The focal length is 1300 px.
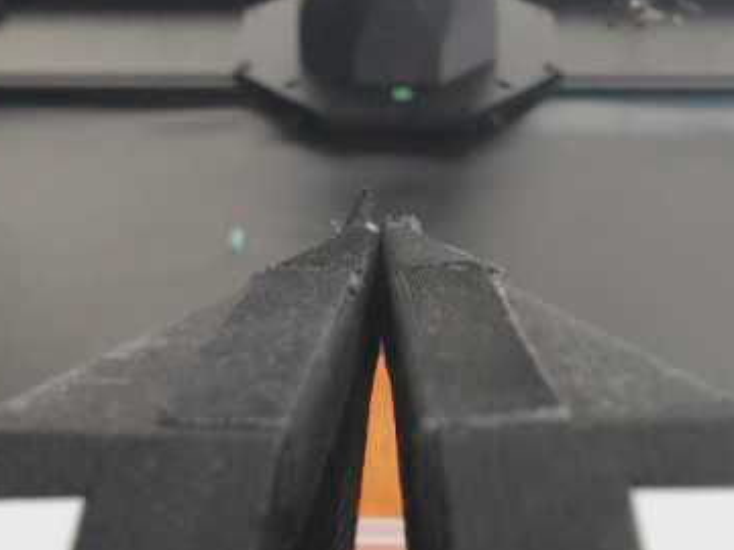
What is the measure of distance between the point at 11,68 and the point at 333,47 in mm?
244

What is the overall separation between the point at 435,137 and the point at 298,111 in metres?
0.087

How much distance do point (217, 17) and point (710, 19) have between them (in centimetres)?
37.0

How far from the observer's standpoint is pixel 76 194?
74.6 centimetres

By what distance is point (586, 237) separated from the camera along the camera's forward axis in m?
0.703

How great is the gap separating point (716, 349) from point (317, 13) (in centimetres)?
33.3

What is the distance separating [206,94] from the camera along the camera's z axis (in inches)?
33.31

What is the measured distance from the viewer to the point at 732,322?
63.8cm

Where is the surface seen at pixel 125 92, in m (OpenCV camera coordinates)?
(-0.158, -0.119, 0.846)

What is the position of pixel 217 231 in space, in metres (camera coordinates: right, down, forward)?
(-0.082, -0.024, 0.711)

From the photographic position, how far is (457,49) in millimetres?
801

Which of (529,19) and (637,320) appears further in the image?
(529,19)

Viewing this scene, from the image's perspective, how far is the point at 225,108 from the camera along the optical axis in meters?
0.833

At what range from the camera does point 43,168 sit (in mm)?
772

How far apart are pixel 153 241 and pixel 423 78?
0.208 m

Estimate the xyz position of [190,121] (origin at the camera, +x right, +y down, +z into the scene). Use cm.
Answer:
(-11.1, -9.7, 81.9)

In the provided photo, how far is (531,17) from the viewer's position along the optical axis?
903 mm

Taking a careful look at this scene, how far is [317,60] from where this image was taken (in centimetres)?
82.1

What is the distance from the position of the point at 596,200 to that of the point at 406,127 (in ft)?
0.422
